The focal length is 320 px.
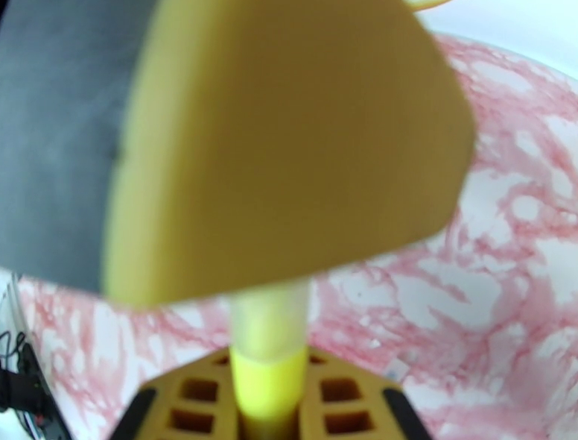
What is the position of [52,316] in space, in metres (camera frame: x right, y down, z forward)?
(-0.347, 0.148, 0.338)

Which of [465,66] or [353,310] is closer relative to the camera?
[353,310]

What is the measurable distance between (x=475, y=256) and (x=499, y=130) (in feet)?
0.446

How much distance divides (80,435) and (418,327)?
390 mm

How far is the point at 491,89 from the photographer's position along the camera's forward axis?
262 mm

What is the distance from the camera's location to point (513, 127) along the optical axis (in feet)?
0.769

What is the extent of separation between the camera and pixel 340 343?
0.697 feet

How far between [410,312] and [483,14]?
389 mm

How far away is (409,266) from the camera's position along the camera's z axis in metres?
0.221

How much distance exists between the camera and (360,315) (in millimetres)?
218

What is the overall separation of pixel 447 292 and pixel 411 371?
62mm

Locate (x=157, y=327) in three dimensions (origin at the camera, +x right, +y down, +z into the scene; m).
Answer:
(-0.127, 0.106, 0.271)

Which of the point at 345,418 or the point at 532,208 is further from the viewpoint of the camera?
the point at 532,208

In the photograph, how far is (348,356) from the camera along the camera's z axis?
0.677 ft

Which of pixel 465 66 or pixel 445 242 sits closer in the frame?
pixel 445 242

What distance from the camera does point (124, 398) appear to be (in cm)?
24.3

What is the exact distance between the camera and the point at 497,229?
205 millimetres
